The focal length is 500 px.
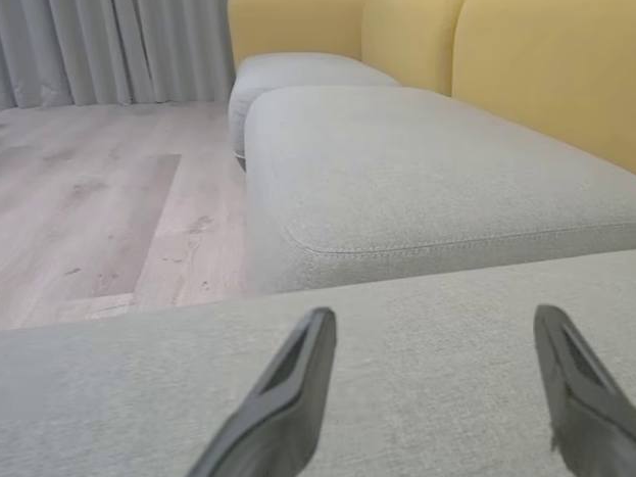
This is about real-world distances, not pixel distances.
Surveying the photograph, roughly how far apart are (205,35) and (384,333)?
11.353ft

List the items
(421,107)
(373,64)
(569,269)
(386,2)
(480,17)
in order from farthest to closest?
(373,64)
(386,2)
(480,17)
(421,107)
(569,269)

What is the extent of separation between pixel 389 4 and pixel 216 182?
1.01 meters

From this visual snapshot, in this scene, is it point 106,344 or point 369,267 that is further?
point 369,267

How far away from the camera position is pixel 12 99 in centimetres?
339.7

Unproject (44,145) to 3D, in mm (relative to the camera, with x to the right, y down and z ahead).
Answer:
(-1150, -390, 2472)

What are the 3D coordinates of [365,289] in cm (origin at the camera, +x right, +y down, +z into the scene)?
(3.4, 3.6, 35.5)

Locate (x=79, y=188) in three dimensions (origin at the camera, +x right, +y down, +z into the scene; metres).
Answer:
(-0.774, -0.159, 1.880)

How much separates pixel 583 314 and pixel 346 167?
443 mm

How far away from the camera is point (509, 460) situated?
0.604 ft

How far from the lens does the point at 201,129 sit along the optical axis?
8.971ft

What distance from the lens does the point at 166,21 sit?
3.36 metres

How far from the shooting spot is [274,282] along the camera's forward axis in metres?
0.57

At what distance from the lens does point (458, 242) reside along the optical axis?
1.713ft

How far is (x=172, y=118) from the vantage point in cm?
298.8

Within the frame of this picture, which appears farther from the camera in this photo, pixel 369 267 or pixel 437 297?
pixel 369 267

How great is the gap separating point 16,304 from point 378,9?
181.3 cm

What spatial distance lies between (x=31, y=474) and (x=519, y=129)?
2.995 ft

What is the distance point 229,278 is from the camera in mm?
1212

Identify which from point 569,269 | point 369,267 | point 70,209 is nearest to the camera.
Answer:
point 569,269

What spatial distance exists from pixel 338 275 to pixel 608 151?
60.3cm

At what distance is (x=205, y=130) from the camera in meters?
2.69

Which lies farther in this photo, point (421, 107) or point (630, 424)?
point (421, 107)
